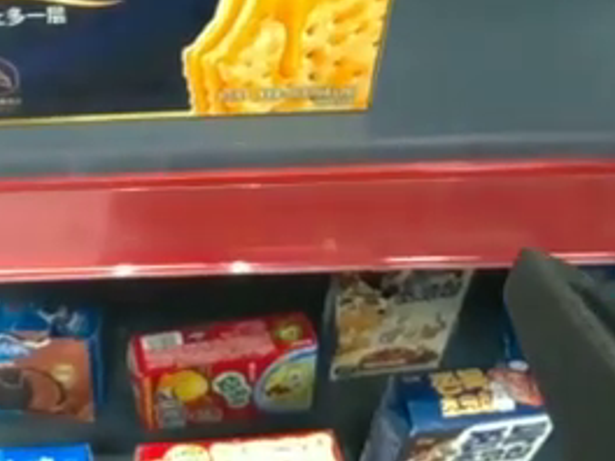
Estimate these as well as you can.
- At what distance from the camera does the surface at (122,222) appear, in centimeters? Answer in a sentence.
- In this image, the depth of the surface at (122,222) is roughly 28.7 centimeters.
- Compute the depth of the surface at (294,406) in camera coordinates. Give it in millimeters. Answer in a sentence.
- The distance between the lens and the surface at (294,406) is 677 millimeters.
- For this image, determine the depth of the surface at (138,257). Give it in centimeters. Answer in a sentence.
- From where the picture was taken, the surface at (138,257) is about 29.4 centimeters away.
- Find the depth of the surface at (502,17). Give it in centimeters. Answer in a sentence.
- The depth of the surface at (502,17) is 38.4 centimeters.
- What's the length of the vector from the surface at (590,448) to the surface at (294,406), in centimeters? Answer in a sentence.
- The surface at (590,448) and the surface at (294,406) are 58.4 centimeters apart.
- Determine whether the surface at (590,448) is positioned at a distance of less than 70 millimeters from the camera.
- nope
